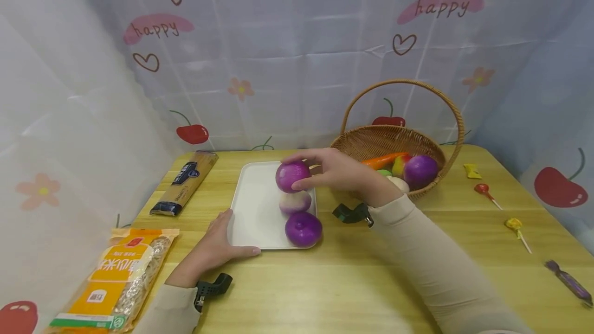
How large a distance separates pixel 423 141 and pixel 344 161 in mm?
336

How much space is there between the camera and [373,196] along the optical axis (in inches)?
13.90

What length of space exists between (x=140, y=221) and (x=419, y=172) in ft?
2.282

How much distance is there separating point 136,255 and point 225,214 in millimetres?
195

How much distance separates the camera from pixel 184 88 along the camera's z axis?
0.607 metres

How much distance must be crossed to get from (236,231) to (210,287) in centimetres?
14.7

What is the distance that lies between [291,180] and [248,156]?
382 millimetres

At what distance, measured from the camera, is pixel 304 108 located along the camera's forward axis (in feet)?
2.130

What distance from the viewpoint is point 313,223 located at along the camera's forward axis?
470 mm

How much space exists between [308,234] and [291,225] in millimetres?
40

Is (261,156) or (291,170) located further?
(261,156)

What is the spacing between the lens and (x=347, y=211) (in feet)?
1.247

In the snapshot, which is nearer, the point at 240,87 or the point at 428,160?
the point at 428,160

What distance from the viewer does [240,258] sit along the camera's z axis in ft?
1.541

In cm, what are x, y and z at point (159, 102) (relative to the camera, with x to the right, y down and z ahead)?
(-38.6, -20.5, 63.1)

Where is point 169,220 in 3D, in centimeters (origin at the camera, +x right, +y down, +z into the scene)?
(-32.0, 15.2, 56.5)

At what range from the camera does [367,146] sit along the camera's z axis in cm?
64.4

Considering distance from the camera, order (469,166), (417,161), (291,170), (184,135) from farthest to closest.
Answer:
(184,135), (469,166), (417,161), (291,170)

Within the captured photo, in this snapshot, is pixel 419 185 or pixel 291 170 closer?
pixel 291 170

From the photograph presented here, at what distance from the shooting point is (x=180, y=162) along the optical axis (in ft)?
2.338

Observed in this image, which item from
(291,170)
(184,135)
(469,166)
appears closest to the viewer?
(291,170)

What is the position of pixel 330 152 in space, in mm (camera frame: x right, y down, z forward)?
(62, -28, 380)

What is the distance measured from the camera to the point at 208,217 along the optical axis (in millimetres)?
576
